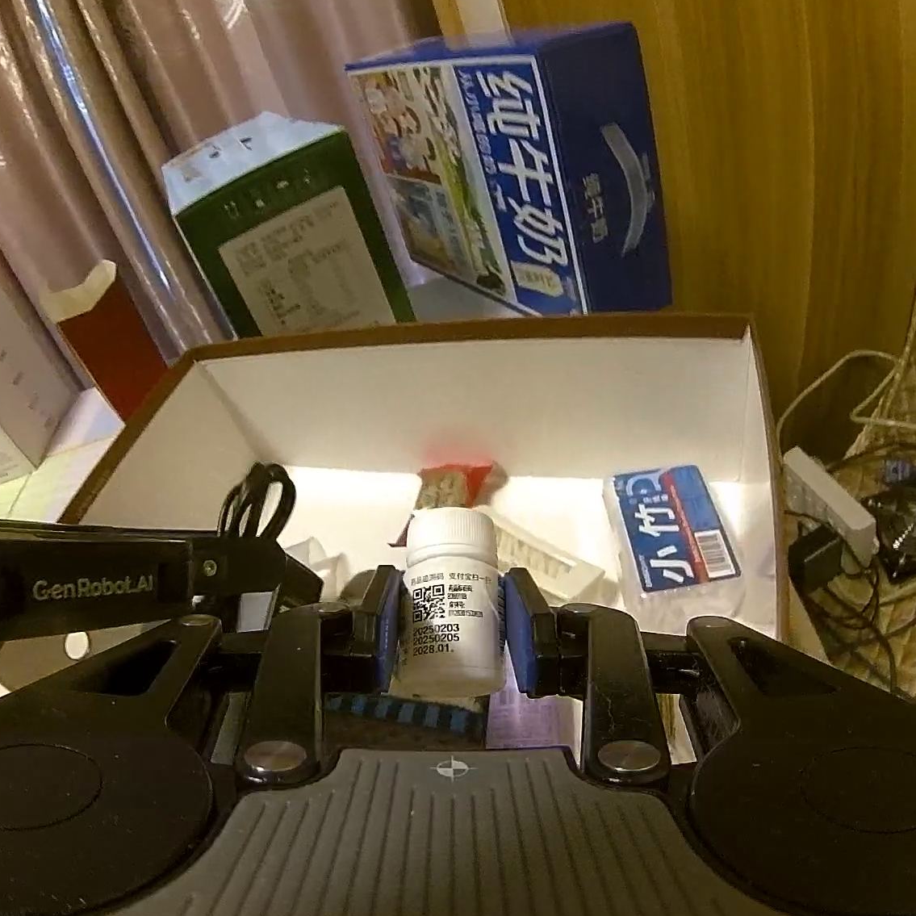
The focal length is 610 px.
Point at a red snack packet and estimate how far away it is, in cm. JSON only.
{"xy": [445, 485], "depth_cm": 34.4}
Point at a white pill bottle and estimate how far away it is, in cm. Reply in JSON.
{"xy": [450, 624], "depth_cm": 12.7}
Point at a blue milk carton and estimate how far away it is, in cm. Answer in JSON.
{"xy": [513, 146], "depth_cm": 36.4}
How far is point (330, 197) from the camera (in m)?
0.370
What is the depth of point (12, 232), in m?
1.181
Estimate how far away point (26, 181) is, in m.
1.119
